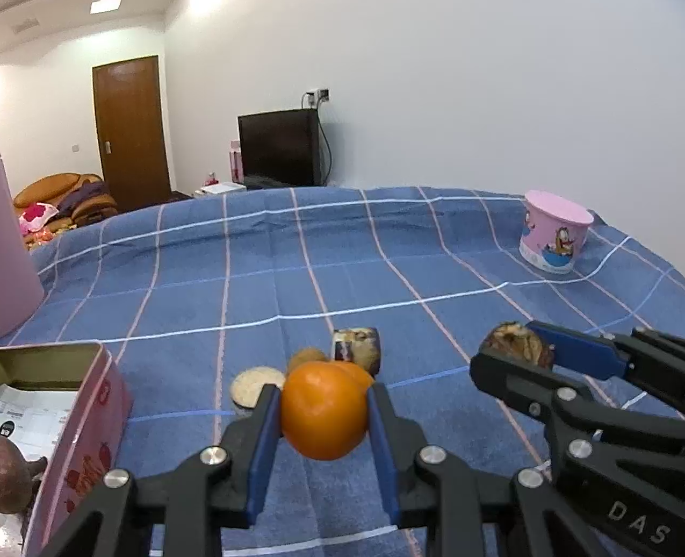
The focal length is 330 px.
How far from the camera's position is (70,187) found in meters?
2.569

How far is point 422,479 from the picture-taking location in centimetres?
6.9

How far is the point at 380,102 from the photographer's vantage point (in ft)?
4.343

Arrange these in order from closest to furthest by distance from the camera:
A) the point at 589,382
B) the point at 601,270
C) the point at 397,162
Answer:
the point at 589,382 < the point at 601,270 < the point at 397,162

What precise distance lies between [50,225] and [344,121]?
8.860 ft

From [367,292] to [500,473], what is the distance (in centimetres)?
20.5

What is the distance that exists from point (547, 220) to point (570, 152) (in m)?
0.732

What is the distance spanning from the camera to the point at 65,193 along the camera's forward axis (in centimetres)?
252.4

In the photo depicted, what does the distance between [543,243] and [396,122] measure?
1128mm

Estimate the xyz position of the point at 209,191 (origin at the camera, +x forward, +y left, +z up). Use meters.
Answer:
(2.059, 0.896, 0.613)

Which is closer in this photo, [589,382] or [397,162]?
[589,382]

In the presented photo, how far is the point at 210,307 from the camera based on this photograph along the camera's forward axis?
0.939 feet

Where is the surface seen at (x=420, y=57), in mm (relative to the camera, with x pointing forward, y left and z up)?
(1075, -323, 890)

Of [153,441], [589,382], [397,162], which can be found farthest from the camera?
[397,162]

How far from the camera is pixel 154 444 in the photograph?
153 millimetres

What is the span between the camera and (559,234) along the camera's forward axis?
0.343 meters

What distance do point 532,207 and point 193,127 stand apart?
348.3 cm

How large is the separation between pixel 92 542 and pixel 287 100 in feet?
6.895

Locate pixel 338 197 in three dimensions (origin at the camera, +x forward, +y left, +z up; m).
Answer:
(0.414, 0.005, 0.105)

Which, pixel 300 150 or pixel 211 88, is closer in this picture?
pixel 300 150

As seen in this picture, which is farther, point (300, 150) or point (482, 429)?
point (300, 150)

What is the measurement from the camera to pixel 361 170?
1.557 meters

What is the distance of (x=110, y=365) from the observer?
161 millimetres
